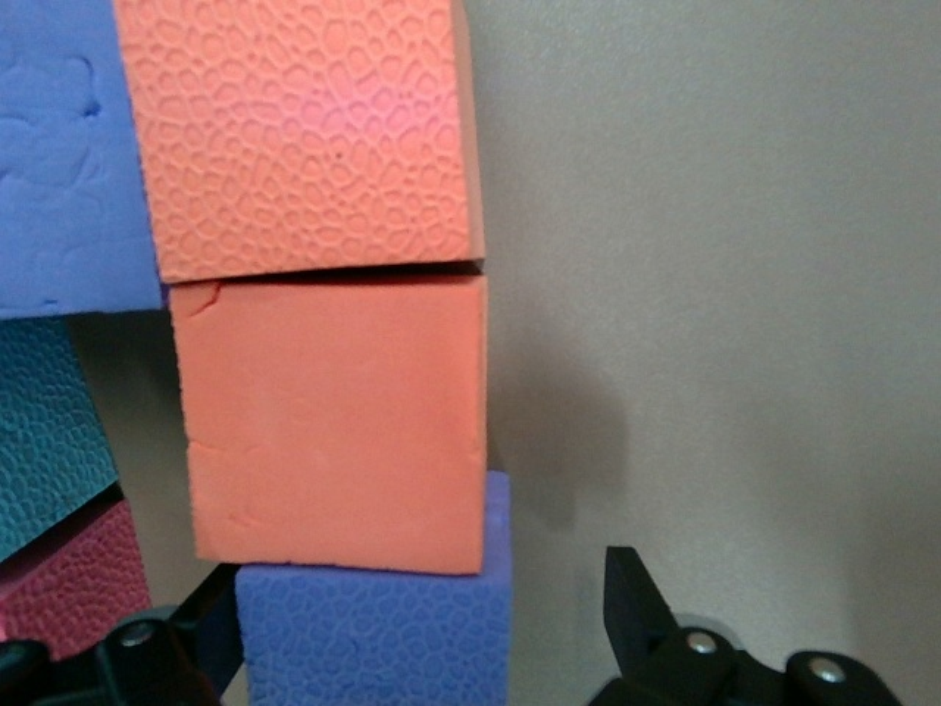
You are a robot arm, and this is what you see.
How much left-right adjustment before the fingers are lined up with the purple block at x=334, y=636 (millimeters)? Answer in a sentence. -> The lateral offset of the purple block at x=334, y=636 from the gripper fingertips is 20 millimeters left.
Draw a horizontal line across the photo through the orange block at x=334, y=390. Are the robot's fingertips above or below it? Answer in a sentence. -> In the photo, the robot's fingertips are below the orange block at x=334, y=390.
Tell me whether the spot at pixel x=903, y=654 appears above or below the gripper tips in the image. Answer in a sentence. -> The spot at pixel x=903, y=654 appears below the gripper tips in the image.
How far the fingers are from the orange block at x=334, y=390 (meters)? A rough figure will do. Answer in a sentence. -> Measured from the fingertips, the orange block at x=334, y=390 is 0.08 meters away.
